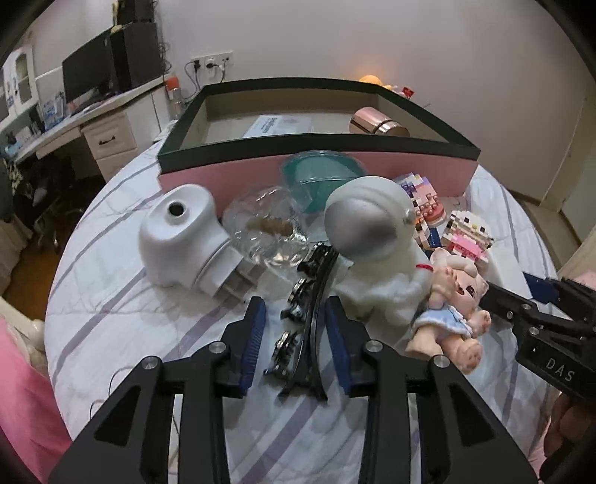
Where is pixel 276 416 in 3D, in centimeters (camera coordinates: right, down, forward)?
(-0.7, 7.8, 8.2)

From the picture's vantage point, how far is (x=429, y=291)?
9.0 centimetres

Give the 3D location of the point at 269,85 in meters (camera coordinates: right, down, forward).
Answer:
(-0.034, -0.237, 0.281)

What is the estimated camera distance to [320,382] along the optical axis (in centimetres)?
9.0

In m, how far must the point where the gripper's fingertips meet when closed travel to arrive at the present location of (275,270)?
0.022

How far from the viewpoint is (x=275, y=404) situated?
0.283ft

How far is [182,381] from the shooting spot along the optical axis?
0.199 ft

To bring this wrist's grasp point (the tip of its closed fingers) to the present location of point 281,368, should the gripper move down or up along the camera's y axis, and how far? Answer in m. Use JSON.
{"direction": "down", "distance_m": 0.023}

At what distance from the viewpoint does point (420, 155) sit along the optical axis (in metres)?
0.152

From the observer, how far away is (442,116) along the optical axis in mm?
1137

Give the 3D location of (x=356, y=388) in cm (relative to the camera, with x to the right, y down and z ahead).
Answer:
(2.1, 4.7, 6.3)

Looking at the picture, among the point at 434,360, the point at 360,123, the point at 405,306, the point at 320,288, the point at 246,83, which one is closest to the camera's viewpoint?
the point at 434,360

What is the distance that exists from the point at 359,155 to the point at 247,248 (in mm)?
97

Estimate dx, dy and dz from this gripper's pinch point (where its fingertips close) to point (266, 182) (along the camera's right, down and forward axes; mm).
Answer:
(-17, -77, 19)

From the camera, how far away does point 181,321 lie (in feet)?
0.363

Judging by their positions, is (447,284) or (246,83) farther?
(246,83)

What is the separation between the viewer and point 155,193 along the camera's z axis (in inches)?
7.15

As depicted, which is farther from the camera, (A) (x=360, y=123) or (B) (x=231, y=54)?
(B) (x=231, y=54)

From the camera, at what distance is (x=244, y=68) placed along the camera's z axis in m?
0.978

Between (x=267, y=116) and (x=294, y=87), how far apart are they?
140mm

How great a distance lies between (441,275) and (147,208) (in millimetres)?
215

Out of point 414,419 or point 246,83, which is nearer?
point 414,419

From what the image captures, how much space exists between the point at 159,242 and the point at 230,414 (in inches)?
3.37

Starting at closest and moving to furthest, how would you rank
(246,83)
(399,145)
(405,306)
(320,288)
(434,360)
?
(434,360) → (405,306) → (320,288) → (399,145) → (246,83)

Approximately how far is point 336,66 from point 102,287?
1392mm

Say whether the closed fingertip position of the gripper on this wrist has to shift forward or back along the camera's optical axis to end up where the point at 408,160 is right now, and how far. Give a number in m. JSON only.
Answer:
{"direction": "forward", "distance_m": 0.024}
